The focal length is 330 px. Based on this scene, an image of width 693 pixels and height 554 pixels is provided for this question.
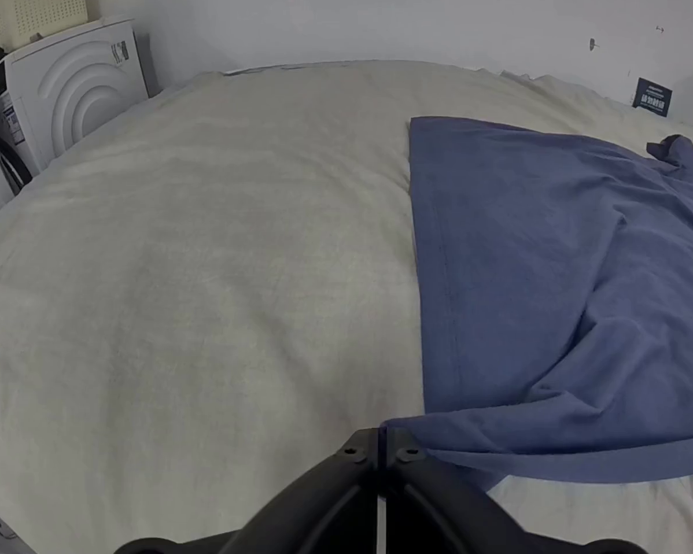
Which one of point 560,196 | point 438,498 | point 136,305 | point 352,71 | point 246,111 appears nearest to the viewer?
point 438,498

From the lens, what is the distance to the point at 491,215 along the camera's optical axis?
0.249 m

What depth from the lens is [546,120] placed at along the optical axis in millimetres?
451

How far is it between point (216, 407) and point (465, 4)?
3.824 ft

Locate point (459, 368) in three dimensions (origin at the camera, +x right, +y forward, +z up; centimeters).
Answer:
(6.0, 16.6, -4.9)

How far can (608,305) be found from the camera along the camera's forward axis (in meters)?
0.176

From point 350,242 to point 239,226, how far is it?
0.099 m

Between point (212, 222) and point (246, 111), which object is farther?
point (246, 111)

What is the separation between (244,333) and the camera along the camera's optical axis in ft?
0.638

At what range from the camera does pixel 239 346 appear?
18.8 cm

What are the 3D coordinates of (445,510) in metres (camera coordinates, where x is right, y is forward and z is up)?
(0.021, 0.058, -0.052)

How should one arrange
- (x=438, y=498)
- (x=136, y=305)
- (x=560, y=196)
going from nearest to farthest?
(x=438, y=498), (x=136, y=305), (x=560, y=196)

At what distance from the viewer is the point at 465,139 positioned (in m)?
0.360

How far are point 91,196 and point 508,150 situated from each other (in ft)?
1.760

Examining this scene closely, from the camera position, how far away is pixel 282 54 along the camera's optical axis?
0.968 m

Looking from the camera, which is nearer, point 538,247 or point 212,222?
point 538,247

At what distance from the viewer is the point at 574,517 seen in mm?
103

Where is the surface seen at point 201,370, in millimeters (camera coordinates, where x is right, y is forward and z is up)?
(-86, 178, -54)

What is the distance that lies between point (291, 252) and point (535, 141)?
34.4 centimetres

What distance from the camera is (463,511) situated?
0.057 m

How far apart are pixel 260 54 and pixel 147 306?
112.0 centimetres

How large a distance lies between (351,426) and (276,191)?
0.224 m

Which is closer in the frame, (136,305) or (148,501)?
(148,501)
